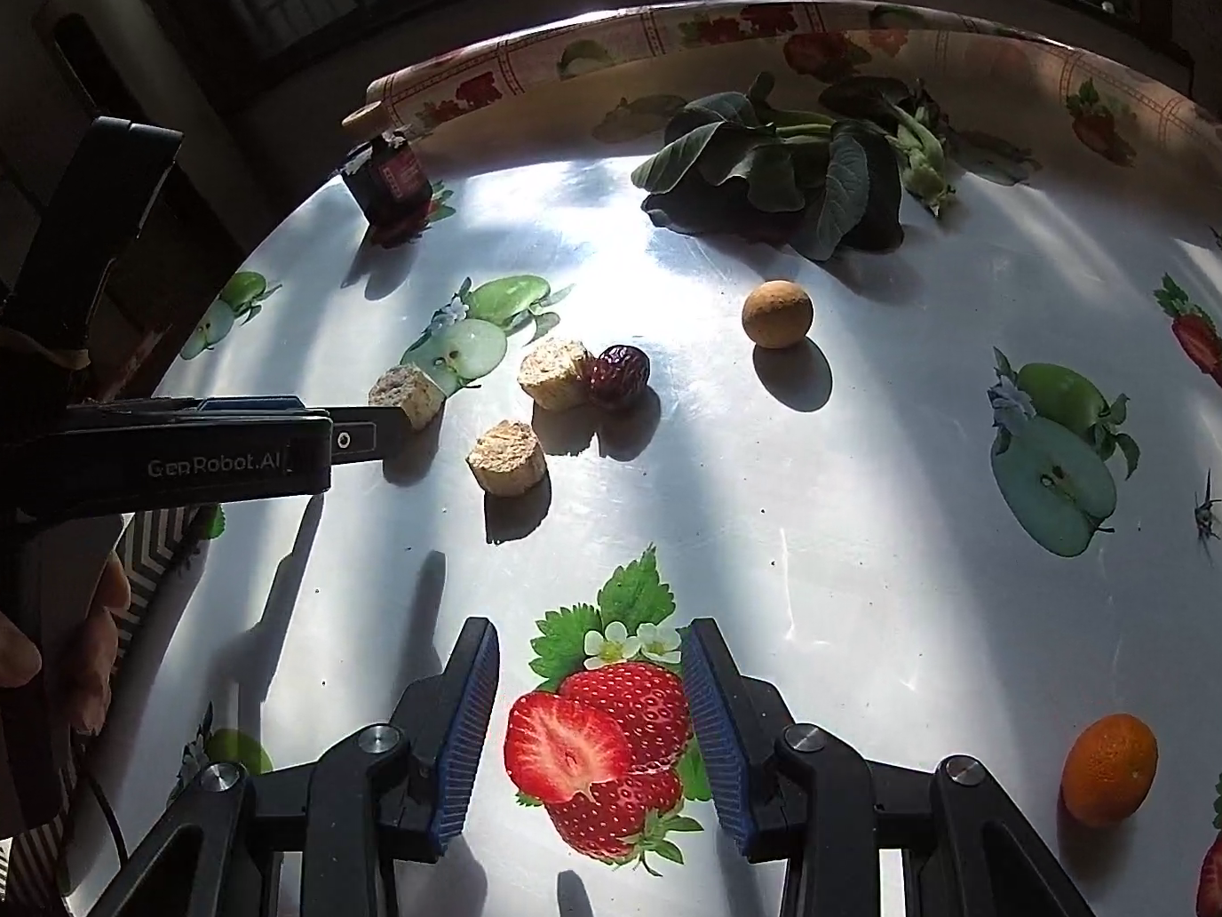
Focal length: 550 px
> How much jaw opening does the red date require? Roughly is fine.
2 cm
